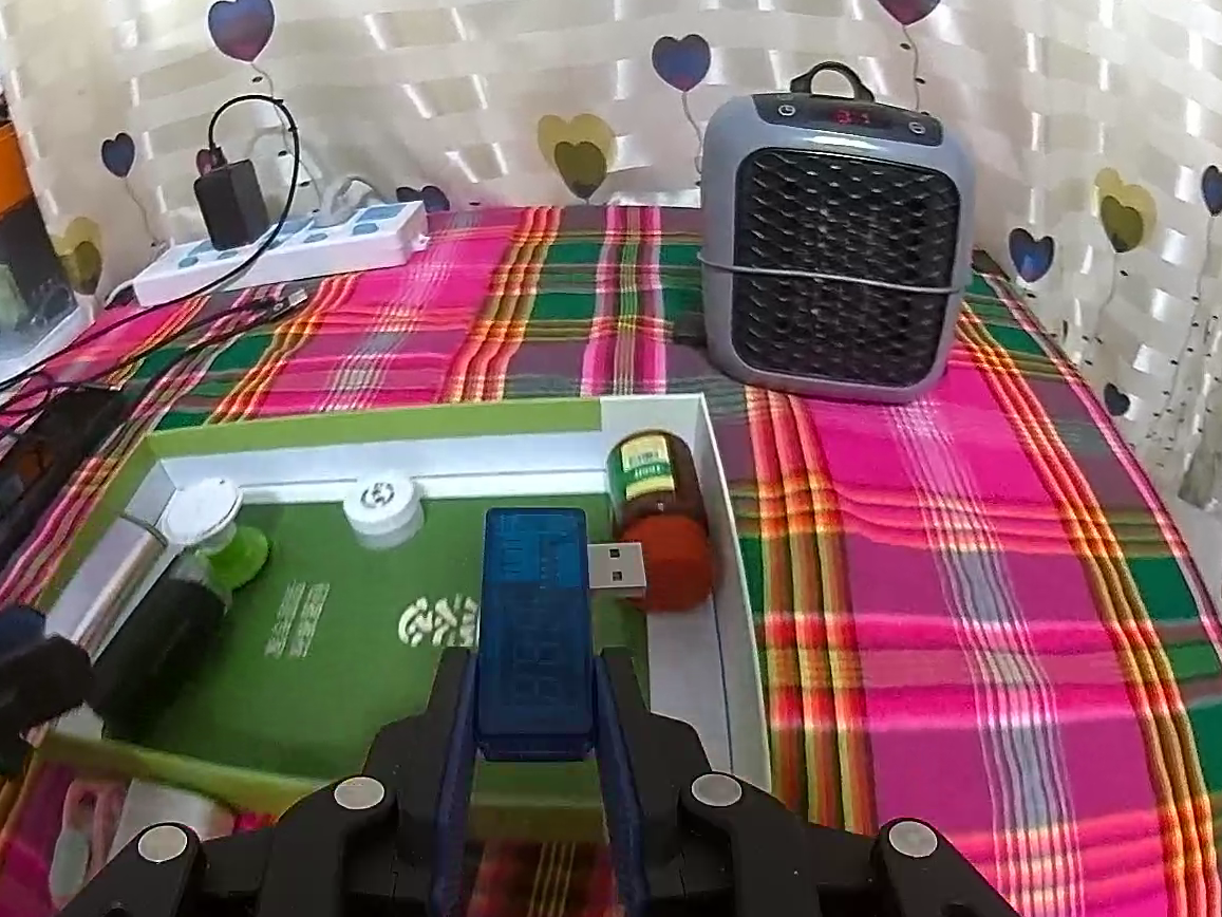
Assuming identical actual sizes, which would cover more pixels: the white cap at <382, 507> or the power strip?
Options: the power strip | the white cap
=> the white cap
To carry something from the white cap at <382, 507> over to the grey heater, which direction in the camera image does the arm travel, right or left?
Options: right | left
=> right
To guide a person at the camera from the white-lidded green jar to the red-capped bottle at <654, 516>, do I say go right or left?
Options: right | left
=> right
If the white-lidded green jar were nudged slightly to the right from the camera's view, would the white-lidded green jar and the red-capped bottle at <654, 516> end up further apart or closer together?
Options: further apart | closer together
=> closer together
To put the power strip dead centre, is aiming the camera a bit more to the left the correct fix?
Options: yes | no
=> yes
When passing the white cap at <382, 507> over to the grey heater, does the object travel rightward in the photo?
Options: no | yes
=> yes
